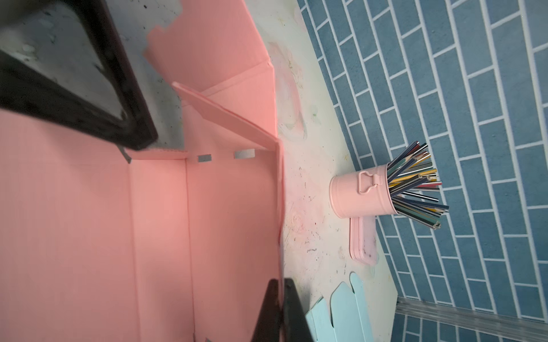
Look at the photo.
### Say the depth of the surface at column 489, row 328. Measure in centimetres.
~50.3 centimetres.

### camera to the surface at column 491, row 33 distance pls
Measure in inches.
~13.8 inches.

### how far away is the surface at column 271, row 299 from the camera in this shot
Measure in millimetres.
~79 millimetres.

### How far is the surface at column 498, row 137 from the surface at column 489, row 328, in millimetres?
~474 millimetres.

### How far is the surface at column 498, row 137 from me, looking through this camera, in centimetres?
~38.9 centimetres.

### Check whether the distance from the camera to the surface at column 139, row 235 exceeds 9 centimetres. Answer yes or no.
Yes.

